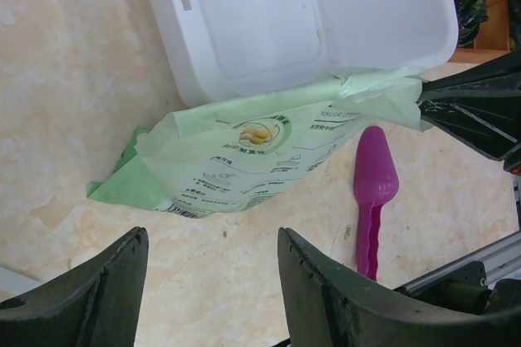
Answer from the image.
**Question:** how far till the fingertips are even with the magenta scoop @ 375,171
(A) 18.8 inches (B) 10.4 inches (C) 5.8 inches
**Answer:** (B) 10.4 inches

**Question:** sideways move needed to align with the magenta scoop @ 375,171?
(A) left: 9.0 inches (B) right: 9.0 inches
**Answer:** (B) right: 9.0 inches

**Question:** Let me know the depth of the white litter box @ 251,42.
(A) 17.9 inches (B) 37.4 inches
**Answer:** (A) 17.9 inches

